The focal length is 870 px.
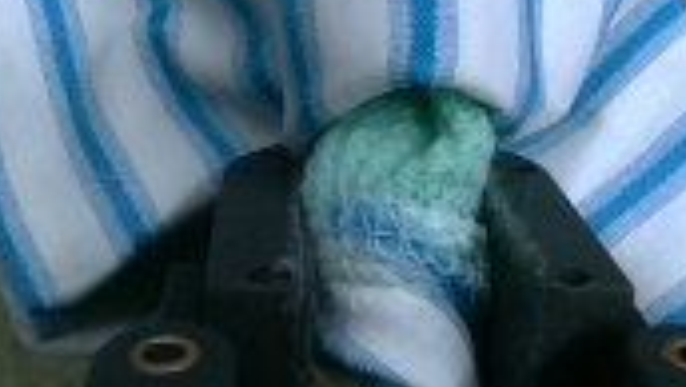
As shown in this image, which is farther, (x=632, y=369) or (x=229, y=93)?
(x=229, y=93)

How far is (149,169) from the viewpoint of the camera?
0.108 metres

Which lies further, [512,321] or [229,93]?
[229,93]

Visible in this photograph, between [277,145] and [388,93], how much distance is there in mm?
22

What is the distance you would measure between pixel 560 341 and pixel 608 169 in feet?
0.117

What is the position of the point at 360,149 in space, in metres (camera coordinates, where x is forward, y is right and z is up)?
(0.093, 0.002, 0.005)

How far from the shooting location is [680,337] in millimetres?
75

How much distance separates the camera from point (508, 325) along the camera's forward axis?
8.5 cm

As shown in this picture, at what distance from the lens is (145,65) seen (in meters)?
0.107

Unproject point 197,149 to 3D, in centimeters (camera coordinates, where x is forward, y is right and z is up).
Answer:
(10.9, -1.9, 0.6)

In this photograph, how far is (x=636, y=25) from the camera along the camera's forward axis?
108mm

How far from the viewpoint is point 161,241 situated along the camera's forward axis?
110 millimetres

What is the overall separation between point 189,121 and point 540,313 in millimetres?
52

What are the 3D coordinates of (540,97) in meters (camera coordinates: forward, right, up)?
(0.096, 0.022, 0.011)

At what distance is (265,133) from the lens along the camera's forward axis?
0.111 metres

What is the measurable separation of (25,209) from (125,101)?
1.8cm

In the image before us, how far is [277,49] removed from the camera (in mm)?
97

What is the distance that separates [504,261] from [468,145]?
0.54 inches

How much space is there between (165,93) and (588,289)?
0.057m

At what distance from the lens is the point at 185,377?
2.67 inches

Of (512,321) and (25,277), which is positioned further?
(25,277)
